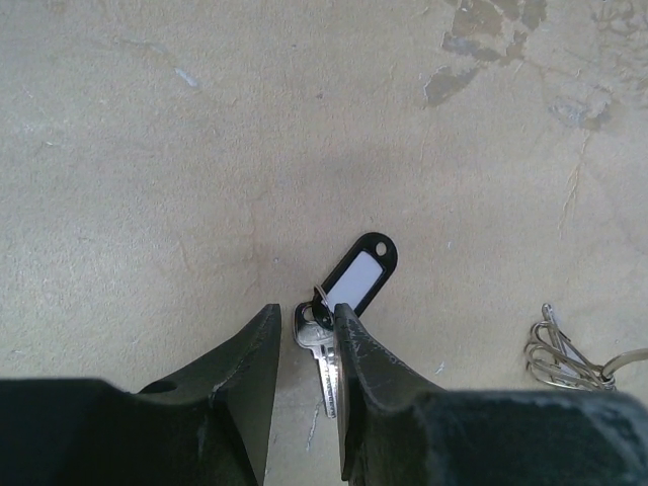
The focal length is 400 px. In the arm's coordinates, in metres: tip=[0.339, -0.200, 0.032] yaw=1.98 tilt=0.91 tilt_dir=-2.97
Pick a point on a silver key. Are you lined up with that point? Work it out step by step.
Silver key: at (311, 336)
Spot straight below the gripper: (297, 307)
Offset right in the image ≈ 0.007 m
Offset up in the image ≈ -0.013 m
Image right, in the arm's axes = (cos(yaw), sin(yaw)) = (cos(1.98), sin(1.98)) = (-0.398, 0.917)
Image up, in the arm's axes = (-sin(yaw), cos(yaw)) = (-0.917, -0.398)
Move = offset right · image right + offset up · image up = 0.007 · (-0.398, 0.917) + (-0.013) · (-0.917, -0.398) = (0.009, 0.012) m
Goal = tip + move = (0.339, -0.200) + (0.009, 0.012) = (0.348, -0.188) m
Distance to move = √(0.009² + 0.012²) = 0.015 m
Lined up (within 0.02 m)? 0.015 < 0.02, so yes
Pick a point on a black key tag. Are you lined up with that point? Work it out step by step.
Black key tag: at (358, 277)
Spot straight below the gripper: (297, 307)
Offset right in the image ≈ 0.026 m
Offset up in the image ≈ 0.013 m
Image right, in the arm's axes = (cos(yaw), sin(yaw)) = (cos(1.98), sin(1.98)) = (-0.398, 0.917)
Image up, in the arm's axes = (-sin(yaw), cos(yaw)) = (-0.917, -0.398)
Move = offset right · image right + offset up · image up = 0.026 · (-0.398, 0.917) + 0.013 · (-0.917, -0.398) = (-0.022, 0.019) m
Goal = tip + move = (0.339, -0.200) + (-0.022, 0.019) = (0.317, -0.181) m
Distance to move = √((-0.022)² + 0.019²) = 0.029 m
Lined up (within 0.02 m)? 0.029 ≥ 0.02, so no
